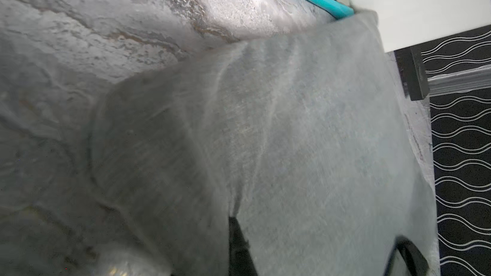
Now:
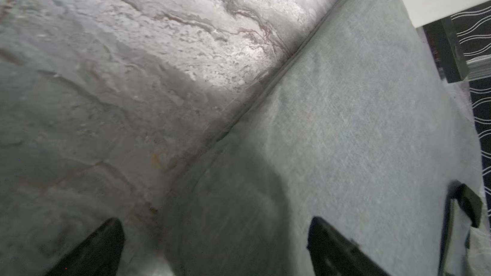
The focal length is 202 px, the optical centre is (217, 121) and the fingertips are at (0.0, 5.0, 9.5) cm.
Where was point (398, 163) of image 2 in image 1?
[352, 182]
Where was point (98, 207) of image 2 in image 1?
[24, 258]
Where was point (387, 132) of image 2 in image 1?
[346, 146]
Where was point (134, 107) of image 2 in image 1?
[76, 139]
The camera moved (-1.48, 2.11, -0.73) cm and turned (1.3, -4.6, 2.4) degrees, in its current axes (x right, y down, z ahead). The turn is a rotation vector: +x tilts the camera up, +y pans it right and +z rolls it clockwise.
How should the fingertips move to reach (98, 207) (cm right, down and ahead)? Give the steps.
In image 1: (24, 258)
Lens distortion: small
Corrected for the turn = (24, 258) rotated by (-1.3, 4.6, -2.4) degrees = (56, 262)
Shift in y = 262 − 207 = 55 px
Pixels from centre = 262 − 121 = 141 px
Depth = (focal length × move down − pixels from centre × move ahead) ÷ shift = (202 × 2.11 − 141 × (-0.73)) ÷ 55 = (426.22 − (-102.93)) ÷ 55 = 529.15 ÷ 55 = 9.6 cm
Right of the camera ≈ -5.7 cm
Down from the camera ≈ 3.9 cm
Offset = (right, down, depth) − fingertips = (-5.7, 3.9, 9.6) − (0.0, 5.0, 9.5) = (-5.7, -1.1, 0.1) cm
Between the fingers? no
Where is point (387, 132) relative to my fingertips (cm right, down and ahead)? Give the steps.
In image 1: (346, 146)
Lens distortion: small, but non-square pixels can throw off triangulation
Estimated depth ≈ 17.7 cm
Right of the camera = (x − centre x) × depth ÷ focal length = (387 − 217) × 17.7 ÷ 202 = 14.9 cm
Down from the camera = (y − centre y) × depth ÷ focal length = (132 − 121) × 17.7 ÷ 202 = 1.0 cm
Offset = (right, down, depth) − fingertips = (14.9, 1.0, 17.7) − (0.0, 5.0, 9.5) = (14.9, -4.0, 8.2) cm
Between the fingers? no
